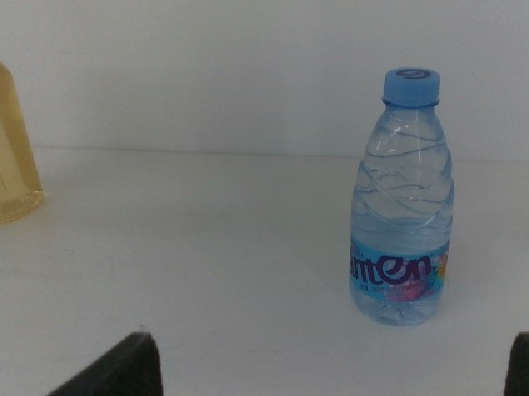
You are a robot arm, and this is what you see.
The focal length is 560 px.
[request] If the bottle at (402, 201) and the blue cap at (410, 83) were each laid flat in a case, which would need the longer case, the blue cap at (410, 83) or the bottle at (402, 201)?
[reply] the bottle
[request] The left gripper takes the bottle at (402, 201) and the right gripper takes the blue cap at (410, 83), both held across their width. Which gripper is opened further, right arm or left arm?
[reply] left arm
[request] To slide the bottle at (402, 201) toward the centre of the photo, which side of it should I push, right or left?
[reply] right
